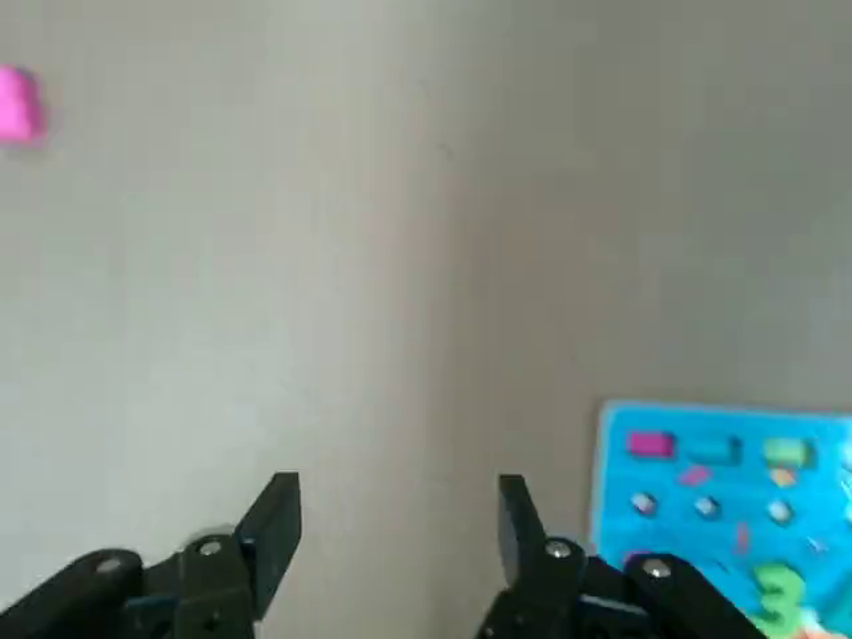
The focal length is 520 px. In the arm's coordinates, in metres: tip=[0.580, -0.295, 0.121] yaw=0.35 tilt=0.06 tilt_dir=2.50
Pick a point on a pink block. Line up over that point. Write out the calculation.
Pink block: at (643, 445)
Where the gripper would land: (423, 403)
Error right in the image ≈ 0.113 m
Error up in the image ≈ -0.020 m
Image right, in the arm's axes = (cos(yaw), sin(yaw)) = (cos(0.35), sin(0.35)) = (0.939, 0.343)
Image up, in the arm's axes = (-sin(yaw), cos(yaw)) = (-0.343, 0.939)
Move = error right × image right + error up × image up = 0.113 × (0.939, 0.343) + (-0.020) × (-0.343, 0.939) = (0.113, 0.020) m
Goal = tip + move = (0.580, -0.295) + (0.113, 0.020) = (0.693, -0.275) m
Distance to move = √(0.113² + 0.020²) = 0.115 m
Lined up before moving (within 0.02 m)? 0.115 ≥ 0.02, so no
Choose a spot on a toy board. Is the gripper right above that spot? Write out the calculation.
Toy board: at (740, 493)
Where the gripper would land: (423, 403)
Error right in the image ≈ 0.163 m
Error up in the image ≈ -0.044 m
Image right, in the arm's axes = (cos(yaw), sin(yaw)) = (cos(0.35), sin(0.35)) = (0.939, 0.343)
Image up, in the arm's axes = (-sin(yaw), cos(yaw)) = (-0.343, 0.939)
Move = error right × image right + error up × image up = 0.163 × (0.939, 0.343) + (-0.044) × (-0.343, 0.939) = (0.168, 0.015) m
Goal = tip + move = (0.580, -0.295) + (0.168, 0.015) = (0.748, -0.280) m
Distance to move = √(0.168² + 0.015²) = 0.169 m
Lined up (within 0.02 m)? 0.169 ≥ 0.02, so no
